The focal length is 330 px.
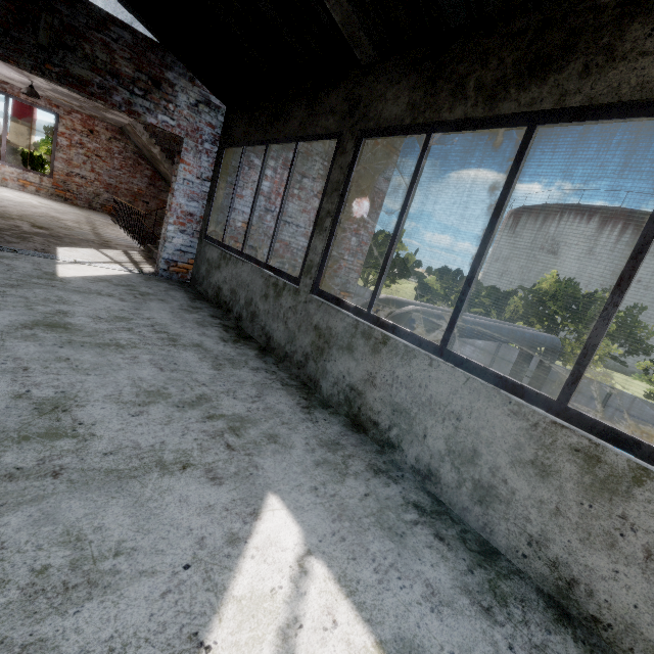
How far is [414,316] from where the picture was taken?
267 inches

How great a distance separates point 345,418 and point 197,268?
162 inches

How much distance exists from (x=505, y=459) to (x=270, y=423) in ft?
4.87

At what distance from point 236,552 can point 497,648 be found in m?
1.10

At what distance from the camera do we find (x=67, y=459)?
1.53 metres

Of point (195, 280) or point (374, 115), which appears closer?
point (374, 115)

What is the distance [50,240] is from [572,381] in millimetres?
7395

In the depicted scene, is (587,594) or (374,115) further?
(374,115)

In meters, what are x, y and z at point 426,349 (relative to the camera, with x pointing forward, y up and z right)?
(2.26, -0.16, 0.69)

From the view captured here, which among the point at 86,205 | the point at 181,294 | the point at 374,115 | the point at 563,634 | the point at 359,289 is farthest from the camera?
the point at 359,289

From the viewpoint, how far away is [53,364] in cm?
222

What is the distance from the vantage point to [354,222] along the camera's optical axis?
7629mm

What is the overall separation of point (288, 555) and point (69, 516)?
2.90 feet

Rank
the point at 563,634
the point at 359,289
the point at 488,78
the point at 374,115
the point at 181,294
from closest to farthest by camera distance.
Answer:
the point at 563,634
the point at 488,78
the point at 374,115
the point at 181,294
the point at 359,289

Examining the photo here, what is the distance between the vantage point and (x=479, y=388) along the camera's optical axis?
1.95 m

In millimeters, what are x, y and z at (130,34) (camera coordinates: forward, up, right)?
(4258, 3812, -2561)

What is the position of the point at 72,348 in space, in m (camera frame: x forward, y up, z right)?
(2.48, -0.17, -1.93)

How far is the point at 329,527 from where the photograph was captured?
5.28 ft

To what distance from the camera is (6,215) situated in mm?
6590

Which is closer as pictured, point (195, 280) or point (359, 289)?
point (195, 280)

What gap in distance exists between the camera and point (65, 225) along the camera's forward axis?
297 inches

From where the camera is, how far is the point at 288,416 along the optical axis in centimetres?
249

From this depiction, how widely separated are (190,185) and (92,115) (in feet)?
33.3
